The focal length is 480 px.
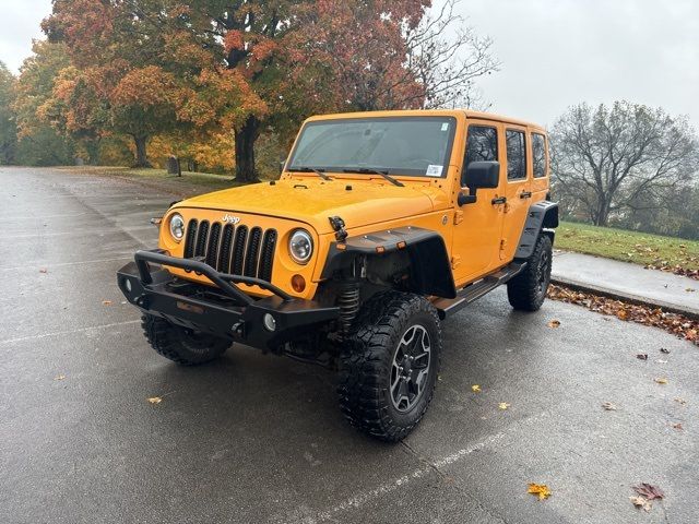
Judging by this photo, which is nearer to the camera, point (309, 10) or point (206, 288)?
point (206, 288)

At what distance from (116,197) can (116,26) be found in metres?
5.89

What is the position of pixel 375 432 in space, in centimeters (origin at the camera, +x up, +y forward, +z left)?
(-105, 291, -16)

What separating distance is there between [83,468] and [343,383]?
1.57m

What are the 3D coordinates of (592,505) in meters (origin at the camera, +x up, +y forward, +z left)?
(-1.30, 2.54, -1.30)

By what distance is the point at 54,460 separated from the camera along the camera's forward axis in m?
2.82

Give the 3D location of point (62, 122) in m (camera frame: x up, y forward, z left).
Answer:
(9.70, 33.19, 19.98)

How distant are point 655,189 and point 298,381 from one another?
153 ft

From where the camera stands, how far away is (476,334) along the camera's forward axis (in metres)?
4.94

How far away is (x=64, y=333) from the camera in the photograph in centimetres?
474

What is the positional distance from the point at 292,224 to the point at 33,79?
5611 cm

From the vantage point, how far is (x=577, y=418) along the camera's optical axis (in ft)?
11.1

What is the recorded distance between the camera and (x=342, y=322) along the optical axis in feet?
9.95

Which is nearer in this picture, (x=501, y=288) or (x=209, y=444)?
(x=209, y=444)

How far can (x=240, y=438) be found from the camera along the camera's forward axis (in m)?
3.06

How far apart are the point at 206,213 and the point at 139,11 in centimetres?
1682

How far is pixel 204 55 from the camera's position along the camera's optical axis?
15.5 m

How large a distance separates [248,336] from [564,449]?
6.92 ft

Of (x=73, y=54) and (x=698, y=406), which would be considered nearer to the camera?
(x=698, y=406)

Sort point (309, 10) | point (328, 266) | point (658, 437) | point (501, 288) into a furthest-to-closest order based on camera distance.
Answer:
point (309, 10), point (501, 288), point (658, 437), point (328, 266)

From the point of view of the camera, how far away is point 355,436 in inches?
123

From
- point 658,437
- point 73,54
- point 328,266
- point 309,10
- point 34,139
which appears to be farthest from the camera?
point 34,139

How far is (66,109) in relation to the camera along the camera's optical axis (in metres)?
31.5
